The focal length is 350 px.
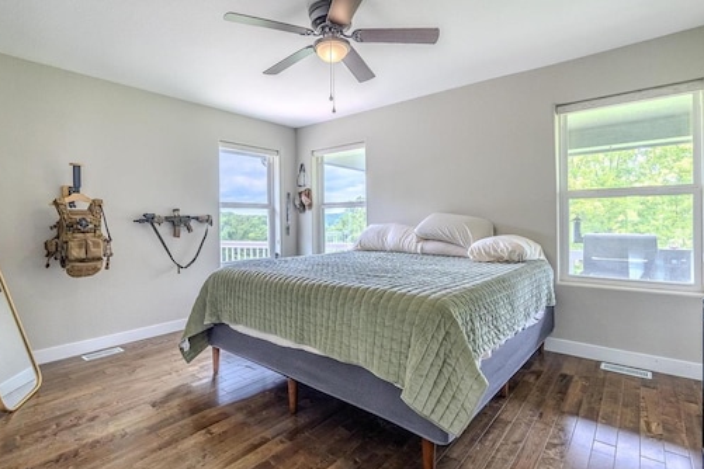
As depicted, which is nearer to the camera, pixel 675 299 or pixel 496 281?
pixel 496 281

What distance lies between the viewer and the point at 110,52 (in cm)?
253

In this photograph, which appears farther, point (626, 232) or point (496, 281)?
point (626, 232)

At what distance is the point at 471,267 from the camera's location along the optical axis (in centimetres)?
256

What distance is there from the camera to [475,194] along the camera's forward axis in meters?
3.43

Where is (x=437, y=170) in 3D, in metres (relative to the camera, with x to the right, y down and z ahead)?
(0.90, -0.68, 3.67)

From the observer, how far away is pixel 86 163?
2.96m

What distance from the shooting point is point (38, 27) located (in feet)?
7.07

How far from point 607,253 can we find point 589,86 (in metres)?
1.37

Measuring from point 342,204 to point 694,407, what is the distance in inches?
141

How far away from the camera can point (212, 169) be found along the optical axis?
153 inches

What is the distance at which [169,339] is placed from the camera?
338 centimetres

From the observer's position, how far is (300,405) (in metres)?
2.21

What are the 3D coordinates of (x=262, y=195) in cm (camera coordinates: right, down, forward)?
(-122, -53, 462)

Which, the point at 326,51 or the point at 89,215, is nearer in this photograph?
the point at 326,51

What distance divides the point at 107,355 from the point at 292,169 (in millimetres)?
3055

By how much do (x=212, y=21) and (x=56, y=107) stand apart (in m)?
1.74

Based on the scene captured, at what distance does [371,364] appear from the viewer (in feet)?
5.28

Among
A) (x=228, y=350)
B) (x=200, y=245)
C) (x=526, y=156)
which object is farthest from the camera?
(x=200, y=245)

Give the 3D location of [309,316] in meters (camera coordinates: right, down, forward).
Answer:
(-0.23, 0.44, 1.87)

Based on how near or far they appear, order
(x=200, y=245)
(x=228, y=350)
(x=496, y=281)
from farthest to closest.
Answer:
1. (x=200, y=245)
2. (x=228, y=350)
3. (x=496, y=281)

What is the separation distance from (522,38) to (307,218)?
3.27 metres

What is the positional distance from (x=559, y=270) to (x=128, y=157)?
4.07 meters
